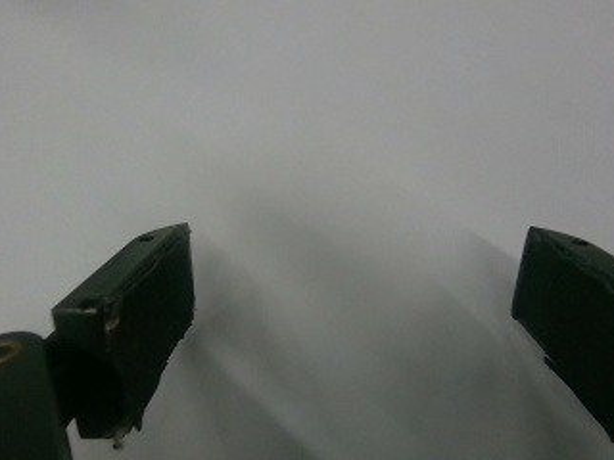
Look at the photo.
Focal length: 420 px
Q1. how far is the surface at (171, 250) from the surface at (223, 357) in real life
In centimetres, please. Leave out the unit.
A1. 5.4

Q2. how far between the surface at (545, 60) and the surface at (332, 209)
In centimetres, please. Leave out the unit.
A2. 11.9

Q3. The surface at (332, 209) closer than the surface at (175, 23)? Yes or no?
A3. yes

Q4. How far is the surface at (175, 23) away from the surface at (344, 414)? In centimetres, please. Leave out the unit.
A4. 16.9

